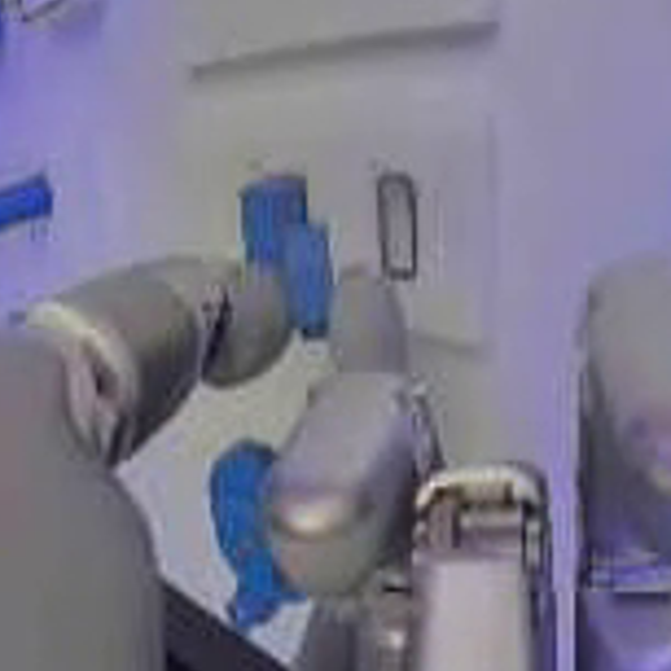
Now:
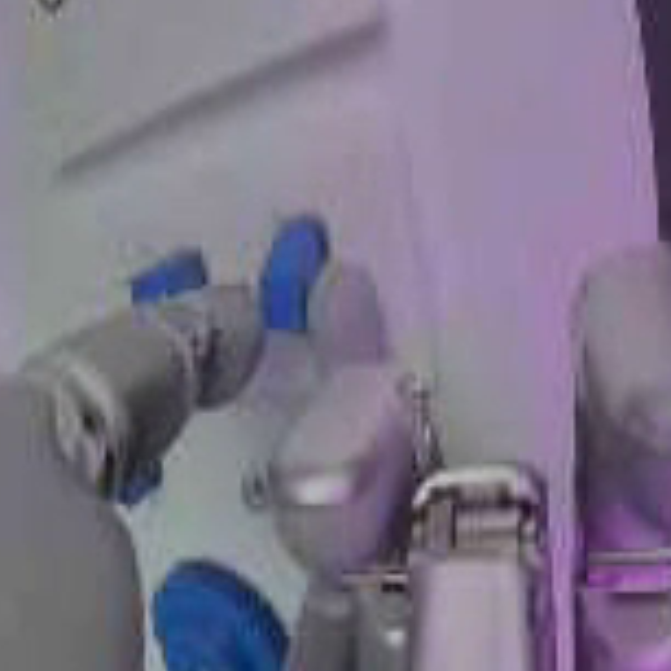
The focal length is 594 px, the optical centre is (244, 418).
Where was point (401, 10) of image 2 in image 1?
[512, 17]
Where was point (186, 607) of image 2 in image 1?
[236, 481]
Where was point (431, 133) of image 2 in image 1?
[522, 132]
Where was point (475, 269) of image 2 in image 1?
[541, 259]
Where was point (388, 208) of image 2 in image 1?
[474, 186]
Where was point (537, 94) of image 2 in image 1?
[618, 124]
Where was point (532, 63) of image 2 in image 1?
[619, 96]
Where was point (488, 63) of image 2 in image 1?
[581, 85]
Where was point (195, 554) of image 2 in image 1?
[258, 441]
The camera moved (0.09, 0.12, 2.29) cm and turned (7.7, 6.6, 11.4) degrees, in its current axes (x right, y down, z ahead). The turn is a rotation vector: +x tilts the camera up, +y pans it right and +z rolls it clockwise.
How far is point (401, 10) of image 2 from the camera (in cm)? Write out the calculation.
Same point in image 1: (512, 17)
Lens distortion: too large to triangulate
Estimated depth ≈ 11.3 cm
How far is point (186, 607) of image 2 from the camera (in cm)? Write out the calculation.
Same point in image 1: (236, 481)
Lens distortion: too large to triangulate
Estimated depth ≈ 20.4 cm
